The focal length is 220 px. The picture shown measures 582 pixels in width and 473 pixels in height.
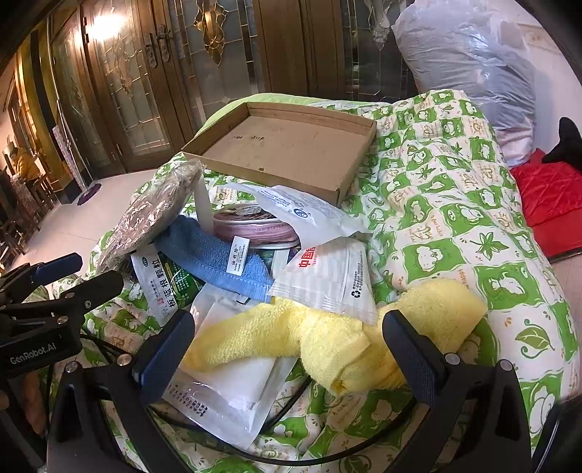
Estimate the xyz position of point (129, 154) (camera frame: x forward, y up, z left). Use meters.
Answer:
(1.416, 0.772, 1.348)

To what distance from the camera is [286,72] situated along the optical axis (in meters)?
0.859

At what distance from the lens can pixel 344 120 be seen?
0.358 m

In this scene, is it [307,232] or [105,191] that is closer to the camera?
[307,232]

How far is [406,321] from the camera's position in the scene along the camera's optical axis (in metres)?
0.089

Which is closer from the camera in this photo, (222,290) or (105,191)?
(222,290)

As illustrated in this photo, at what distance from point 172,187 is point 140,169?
188.5cm

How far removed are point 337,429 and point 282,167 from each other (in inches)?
13.06

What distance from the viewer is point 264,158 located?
0.351m

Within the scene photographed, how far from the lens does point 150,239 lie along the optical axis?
0.173 meters

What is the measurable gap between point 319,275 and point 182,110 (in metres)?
1.468

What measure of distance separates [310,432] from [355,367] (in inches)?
3.34

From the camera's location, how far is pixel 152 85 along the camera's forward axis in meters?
0.958

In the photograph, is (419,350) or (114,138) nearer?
(419,350)

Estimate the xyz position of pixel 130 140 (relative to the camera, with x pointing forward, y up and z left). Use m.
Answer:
(1.314, 0.845, 1.271)

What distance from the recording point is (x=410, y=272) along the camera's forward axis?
0.474 ft

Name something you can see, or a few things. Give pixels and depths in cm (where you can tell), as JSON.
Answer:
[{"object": "pink roll", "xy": [251, 227], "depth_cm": 20.7}, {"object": "blue cloth", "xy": [219, 258], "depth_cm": 21.0}, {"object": "black cable", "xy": [330, 458]}, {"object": "big grey plastic sack", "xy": [469, 58]}, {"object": "yellow towel", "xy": [326, 338], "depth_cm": 12.7}]

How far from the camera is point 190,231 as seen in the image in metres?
0.205
